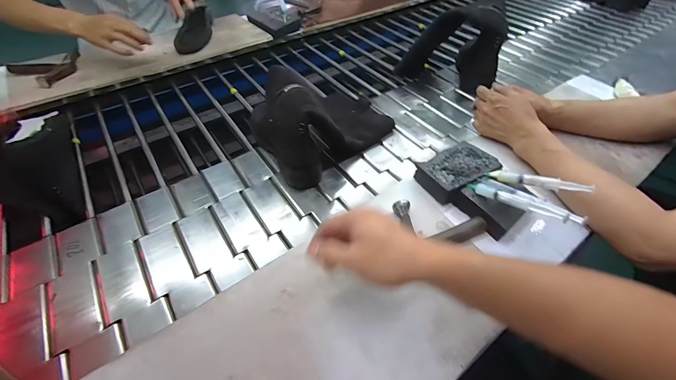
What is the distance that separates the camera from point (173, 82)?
85.2 cm

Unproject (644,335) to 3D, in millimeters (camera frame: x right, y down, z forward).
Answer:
(240, 115, 234)

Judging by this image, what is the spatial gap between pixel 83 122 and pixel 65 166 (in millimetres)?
244

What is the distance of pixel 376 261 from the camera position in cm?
30.0

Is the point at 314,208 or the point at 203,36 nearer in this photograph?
the point at 314,208

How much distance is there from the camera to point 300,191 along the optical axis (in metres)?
0.583

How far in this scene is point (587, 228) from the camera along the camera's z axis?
0.466m

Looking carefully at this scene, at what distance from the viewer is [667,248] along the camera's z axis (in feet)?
1.262

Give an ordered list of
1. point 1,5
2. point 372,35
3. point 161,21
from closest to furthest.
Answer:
1. point 1,5
2. point 372,35
3. point 161,21

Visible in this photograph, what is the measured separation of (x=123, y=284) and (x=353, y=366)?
36.9cm

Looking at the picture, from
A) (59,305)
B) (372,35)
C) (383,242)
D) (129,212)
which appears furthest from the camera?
(372,35)

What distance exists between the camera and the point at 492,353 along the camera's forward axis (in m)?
0.454

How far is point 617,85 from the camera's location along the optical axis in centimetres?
74.1

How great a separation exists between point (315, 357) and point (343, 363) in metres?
0.033

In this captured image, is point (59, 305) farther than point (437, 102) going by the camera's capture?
No

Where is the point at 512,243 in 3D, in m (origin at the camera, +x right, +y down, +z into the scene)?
(0.262, 0.081, 0.448)

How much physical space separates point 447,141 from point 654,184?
0.467m

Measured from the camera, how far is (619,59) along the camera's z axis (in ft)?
3.168

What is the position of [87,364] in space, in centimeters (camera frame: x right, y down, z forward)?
(-32.6, 22.7, 38.7)

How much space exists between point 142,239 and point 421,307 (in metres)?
0.464

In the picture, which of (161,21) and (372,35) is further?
(161,21)

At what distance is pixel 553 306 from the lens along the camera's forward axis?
26.0 cm

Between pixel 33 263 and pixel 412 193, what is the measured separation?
647mm
